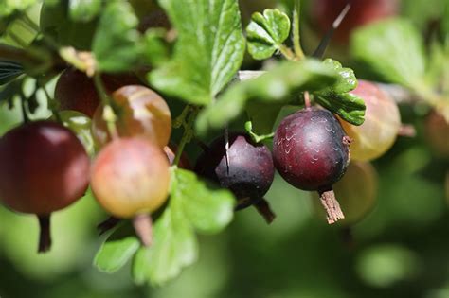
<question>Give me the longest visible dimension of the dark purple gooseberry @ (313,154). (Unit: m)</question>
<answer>approximately 0.023 m</answer>
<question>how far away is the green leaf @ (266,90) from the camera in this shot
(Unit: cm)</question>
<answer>approximately 18.5 cm</answer>
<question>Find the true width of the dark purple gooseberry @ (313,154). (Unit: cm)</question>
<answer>approximately 1.5 cm</answer>
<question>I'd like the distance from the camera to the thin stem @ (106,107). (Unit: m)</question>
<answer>approximately 0.199 m</answer>
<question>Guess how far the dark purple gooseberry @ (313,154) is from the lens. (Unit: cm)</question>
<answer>approximately 21.2 cm</answer>
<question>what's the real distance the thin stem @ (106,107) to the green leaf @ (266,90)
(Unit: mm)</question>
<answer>approximately 32 mm</answer>
